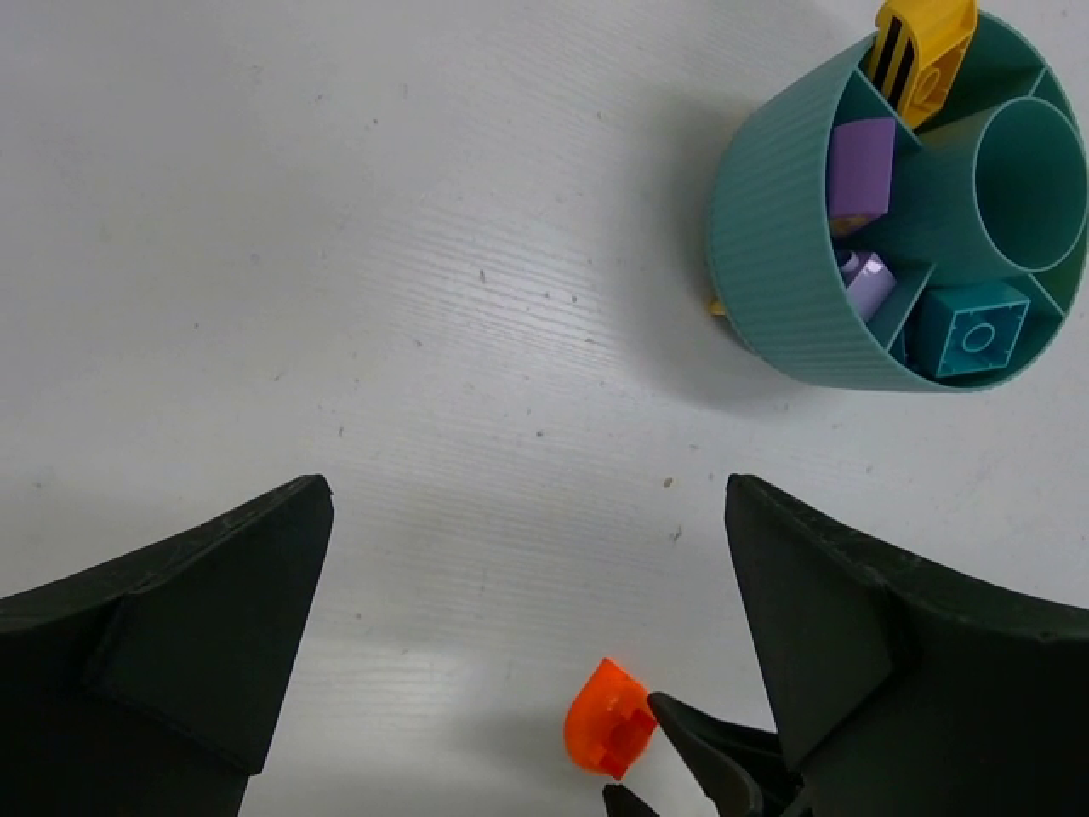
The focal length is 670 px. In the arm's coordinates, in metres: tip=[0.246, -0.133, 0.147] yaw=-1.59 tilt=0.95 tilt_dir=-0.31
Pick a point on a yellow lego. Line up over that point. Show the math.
Yellow lego: at (924, 34)
Where the gripper would land: (414, 460)
Error right in the picture ≈ 0.154 m
Error up in the picture ≈ 0.147 m
Picture right, in the arm's axes = (cos(yaw), sin(yaw)) = (cos(-1.59), sin(-1.59)) = (-0.019, -1.000)
Picture up, in the arm's axes = (-sin(yaw), cos(yaw)) = (1.000, -0.019)
Move = error right × picture right + error up × picture up = 0.154 × (-0.019, -1.000) + 0.147 × (1.000, -0.019) = (0.144, -0.157) m
Target = tip + move = (0.246, -0.133) + (0.144, -0.157) = (0.390, -0.290) m
Distance to move = √(0.144² + (-0.157)²) = 0.213 m
Lined up already (within 0.02 m)? 0.213 ≥ 0.02, so no
